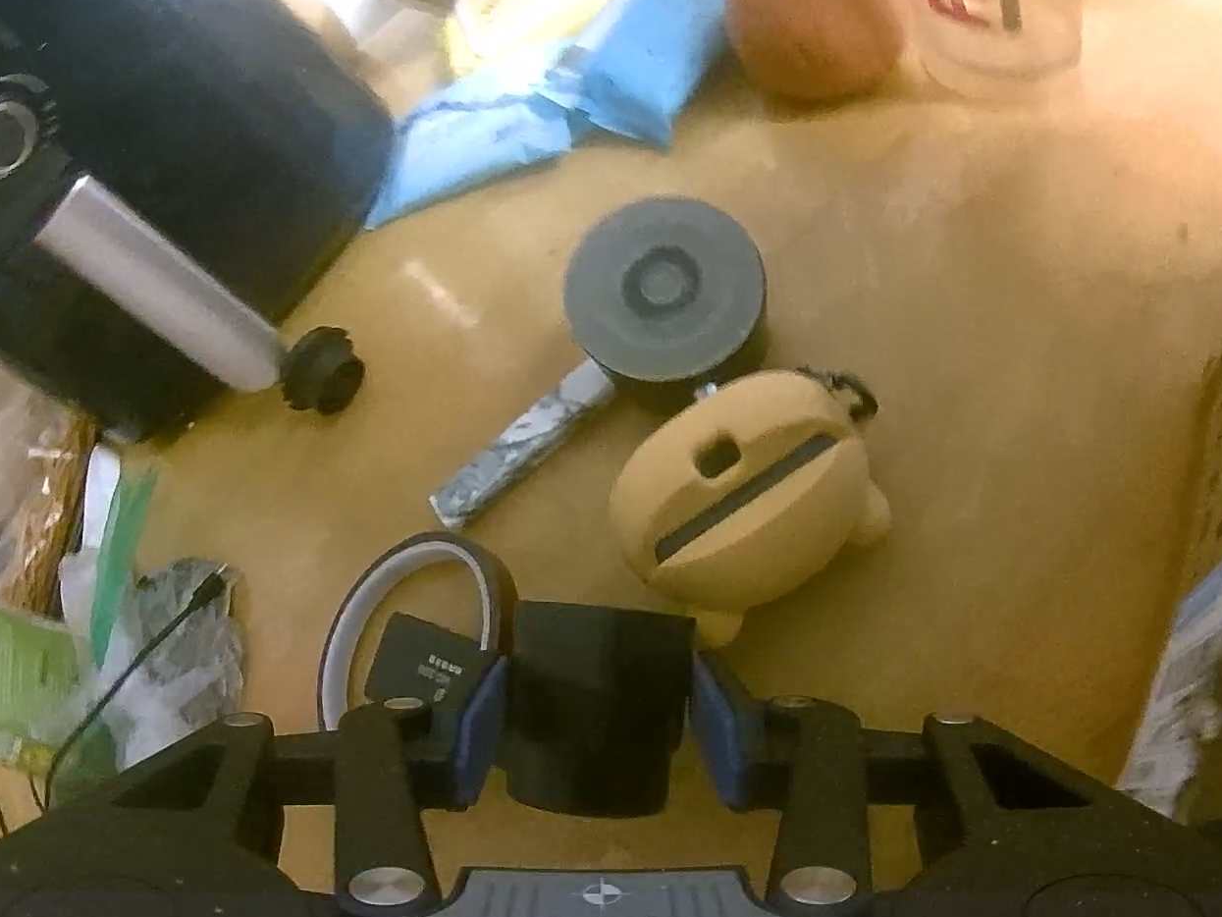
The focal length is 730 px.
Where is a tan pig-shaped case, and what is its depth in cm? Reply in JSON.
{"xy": [750, 506], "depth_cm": 17.3}
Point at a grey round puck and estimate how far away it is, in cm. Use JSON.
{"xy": [664, 296], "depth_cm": 19.8}
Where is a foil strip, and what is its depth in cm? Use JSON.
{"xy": [524, 447], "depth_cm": 24.4}
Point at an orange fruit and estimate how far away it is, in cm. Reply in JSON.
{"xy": [819, 14], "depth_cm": 21.4}
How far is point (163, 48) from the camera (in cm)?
23.4
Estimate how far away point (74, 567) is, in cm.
33.3
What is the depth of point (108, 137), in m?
0.235
